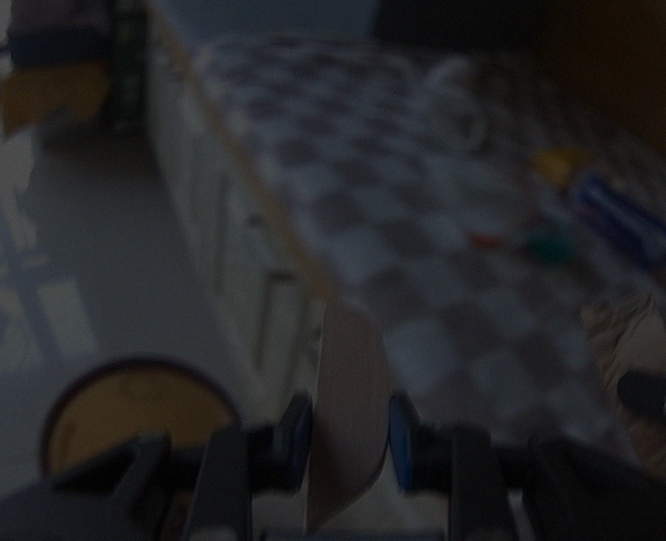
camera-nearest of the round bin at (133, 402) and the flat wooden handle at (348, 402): the flat wooden handle
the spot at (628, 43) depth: 58.3 centimetres
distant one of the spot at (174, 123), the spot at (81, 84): the spot at (81, 84)
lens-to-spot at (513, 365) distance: 25.6 centimetres
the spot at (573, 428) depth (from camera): 22.9 centimetres
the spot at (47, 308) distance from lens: 84.9 centimetres
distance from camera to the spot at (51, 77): 106.8 centimetres
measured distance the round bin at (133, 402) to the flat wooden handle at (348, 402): 52.1 centimetres
